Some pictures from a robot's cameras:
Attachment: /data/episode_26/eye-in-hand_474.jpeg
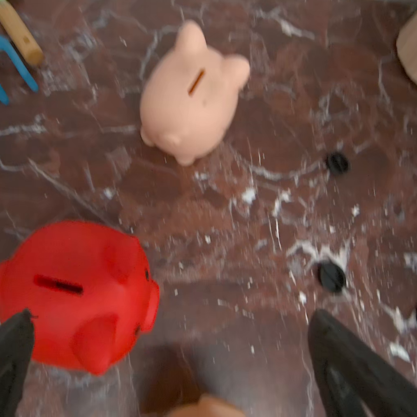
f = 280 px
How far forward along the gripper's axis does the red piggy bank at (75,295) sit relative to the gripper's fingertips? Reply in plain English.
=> 64 millimeters from the fingertips.
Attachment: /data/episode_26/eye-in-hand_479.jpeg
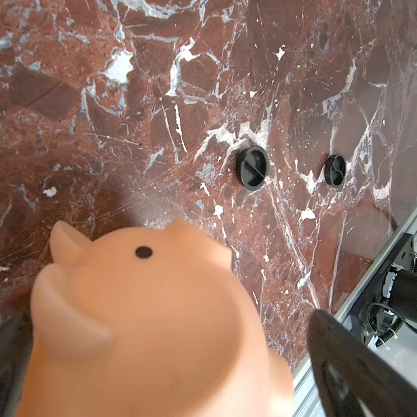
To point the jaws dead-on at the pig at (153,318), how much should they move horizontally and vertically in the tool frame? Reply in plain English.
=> Needs 5 millimeters left and 8 millimeters up to point at the pig at (153,318).
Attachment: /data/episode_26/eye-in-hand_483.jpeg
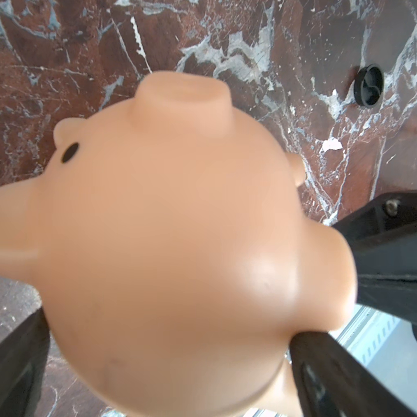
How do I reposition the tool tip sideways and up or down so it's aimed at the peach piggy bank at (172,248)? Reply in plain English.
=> Roughly 1 millimeter right and 43 millimeters up.
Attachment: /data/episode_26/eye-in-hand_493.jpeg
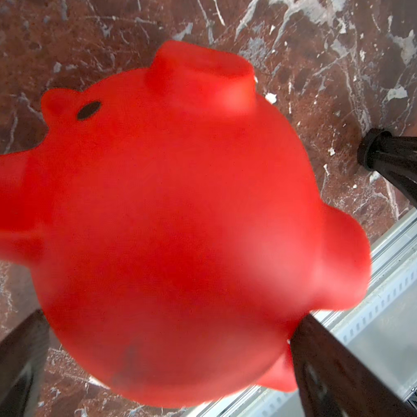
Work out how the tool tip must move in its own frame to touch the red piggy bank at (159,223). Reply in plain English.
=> Should be 2 millimeters left, 47 millimeters up and 8 millimeters back.
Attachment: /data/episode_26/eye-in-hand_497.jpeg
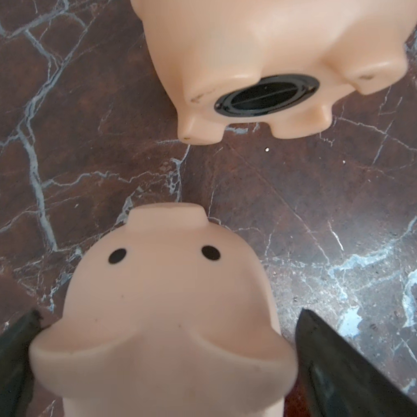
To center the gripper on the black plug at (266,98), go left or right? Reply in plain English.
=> Confirmed: right.
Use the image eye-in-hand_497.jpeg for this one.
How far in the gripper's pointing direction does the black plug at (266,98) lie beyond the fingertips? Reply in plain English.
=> That'd be 64 millimeters.
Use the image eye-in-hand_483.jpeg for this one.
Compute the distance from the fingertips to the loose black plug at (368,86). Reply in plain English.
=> The fingertips are 265 millimeters from the loose black plug at (368,86).
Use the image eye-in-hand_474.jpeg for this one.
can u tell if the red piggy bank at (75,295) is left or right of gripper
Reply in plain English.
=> Looks like left.
